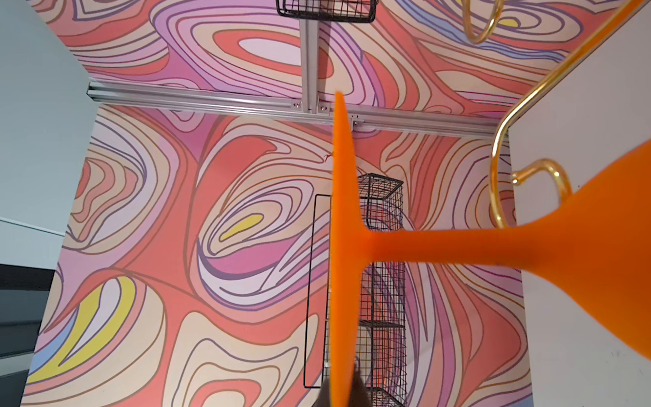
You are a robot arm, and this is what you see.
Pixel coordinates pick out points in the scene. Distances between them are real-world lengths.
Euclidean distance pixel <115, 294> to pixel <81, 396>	7 in
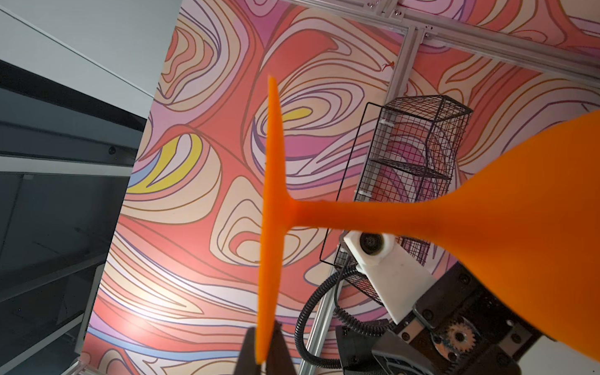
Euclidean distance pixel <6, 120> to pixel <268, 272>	104 in
